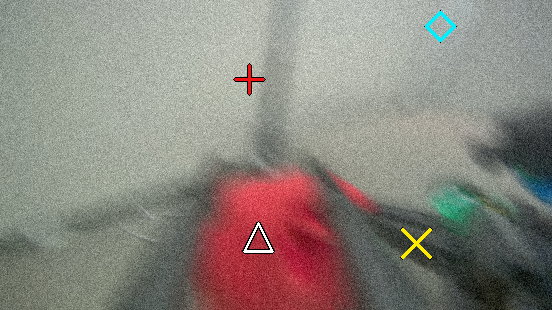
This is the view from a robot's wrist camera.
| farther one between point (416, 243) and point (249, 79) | Point (249, 79) |
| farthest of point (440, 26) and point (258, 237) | Point (440, 26) |
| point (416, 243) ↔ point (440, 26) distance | 1.552 metres |
